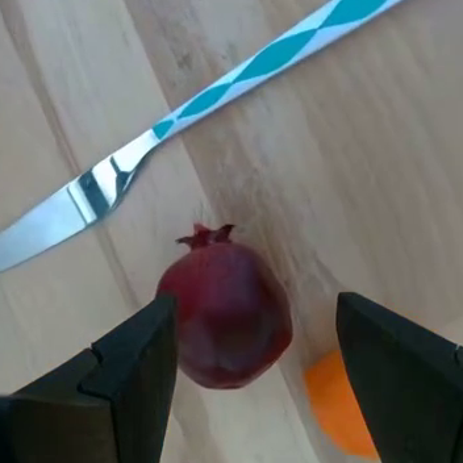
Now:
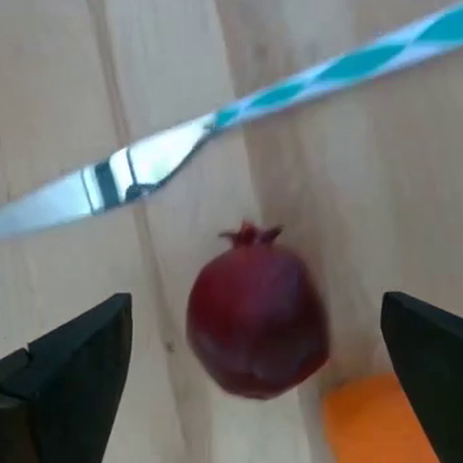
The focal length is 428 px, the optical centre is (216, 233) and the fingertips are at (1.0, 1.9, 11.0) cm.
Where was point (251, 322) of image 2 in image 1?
[215, 318]
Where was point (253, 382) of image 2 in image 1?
[223, 374]
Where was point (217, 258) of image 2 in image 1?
[177, 262]
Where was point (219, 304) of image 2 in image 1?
[182, 305]
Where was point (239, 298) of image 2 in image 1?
[201, 297]
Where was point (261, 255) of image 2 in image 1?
[216, 254]
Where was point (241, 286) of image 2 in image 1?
[202, 285]
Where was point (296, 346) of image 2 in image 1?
[258, 335]
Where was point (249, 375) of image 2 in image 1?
[217, 368]
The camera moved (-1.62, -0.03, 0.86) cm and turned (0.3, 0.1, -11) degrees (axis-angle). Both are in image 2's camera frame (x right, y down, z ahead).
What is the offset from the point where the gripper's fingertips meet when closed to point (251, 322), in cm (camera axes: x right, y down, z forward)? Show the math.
Same point in image 1: (215, 318)
Lens distortion: small
With the camera's turn undone = (215, 318) rotated by (-0.3, -0.1, 11) degrees = (198, 318)
Disparity in x = 198 - 251 = -53 px
Pixels from centre = 198 - 216 = -18 px
Depth = (focal length * move right - pixels from centre * move ahead) / disparity = (428 * (-1.62) - (-18) * 0.86) / (-53) = (-693.36 - (-15.48)) / (-53) = -677.88 / (-53) = 12.8 cm
Right of the camera = (x - centre x) * depth / focal length = (251 - 216) * 12.8 / 428 = 1.0 cm
Down from the camera = (y - centre y) * depth / focal length = (322 - 233) * 12.8 / 428 = 2.7 cm
From the fingertips = (right, down, depth) - fingertips = (1.0, 2.7, 12.8) - (1.0, 1.9, 11.0) = (0.0, 0.8, 1.8) cm
Is that point where the fingertips would close? maybe
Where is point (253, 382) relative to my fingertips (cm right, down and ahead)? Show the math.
Same point in image 1: (223, 374)
Lens distortion: small
With the camera's turn undone = (223, 374) rotated by (-0.3, -0.1, 11) degrees = (195, 375)
Disparity in x = 195 - 253 = -58 px
Pixels from centre = 195 - 216 = -21 px
Depth = (focal length * move right - pixels from centre * move ahead) / disparity = (428 * (-1.62) - (-21) * 0.86) / (-58) = (-693.36 - (-18.06)) / (-58) = -675.3 / (-58) = 11.6 cm
Right of the camera = (x - centre x) * depth / focal length = (253 - 216) * 11.6 / 428 = 1.0 cm
Down from the camera = (y - centre y) * depth / focal length = (382 - 233) * 11.6 / 428 = 4.0 cm
From the fingertips = (right, down, depth) - fingertips = (1.0, 4.0, 11.6) - (1.0, 1.9, 11.0) = (0.0, 2.1, 0.6) cm
Is that point where the fingertips would close? no
